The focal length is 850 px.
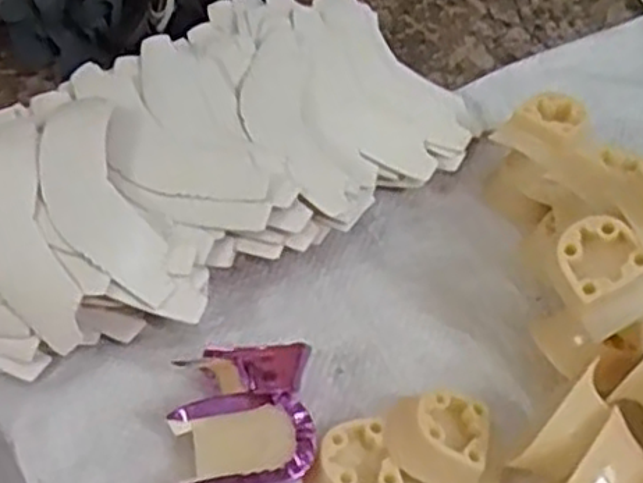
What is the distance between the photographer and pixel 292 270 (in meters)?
0.41

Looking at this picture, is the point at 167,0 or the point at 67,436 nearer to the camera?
the point at 67,436

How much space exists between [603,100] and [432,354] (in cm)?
19.8

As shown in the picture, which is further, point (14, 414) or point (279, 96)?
point (279, 96)

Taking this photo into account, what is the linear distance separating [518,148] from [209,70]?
158mm

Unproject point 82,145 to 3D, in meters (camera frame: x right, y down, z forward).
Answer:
(-0.109, -0.044, 0.379)

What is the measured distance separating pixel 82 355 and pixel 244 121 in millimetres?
132

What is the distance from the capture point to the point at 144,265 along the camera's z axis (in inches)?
14.41

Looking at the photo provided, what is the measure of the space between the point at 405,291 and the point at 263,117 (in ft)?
0.35

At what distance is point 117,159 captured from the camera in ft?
1.25

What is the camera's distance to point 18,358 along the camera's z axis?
1.200 ft

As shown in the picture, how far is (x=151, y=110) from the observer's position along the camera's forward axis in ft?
1.33

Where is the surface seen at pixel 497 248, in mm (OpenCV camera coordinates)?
(85, 3, 421)

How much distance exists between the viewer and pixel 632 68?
49.4 centimetres

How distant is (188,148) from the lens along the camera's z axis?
1.279 ft

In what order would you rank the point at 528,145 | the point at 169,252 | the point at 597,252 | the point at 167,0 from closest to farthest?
the point at 597,252, the point at 169,252, the point at 528,145, the point at 167,0

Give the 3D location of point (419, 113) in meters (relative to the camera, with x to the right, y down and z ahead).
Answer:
(0.050, -0.066, 0.438)

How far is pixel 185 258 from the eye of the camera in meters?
0.38

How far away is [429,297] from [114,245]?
0.477 ft

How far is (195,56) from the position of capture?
42.7cm

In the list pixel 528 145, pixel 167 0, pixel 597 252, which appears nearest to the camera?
pixel 597 252

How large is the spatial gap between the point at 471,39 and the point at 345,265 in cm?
19.7

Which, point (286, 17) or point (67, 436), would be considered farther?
point (286, 17)
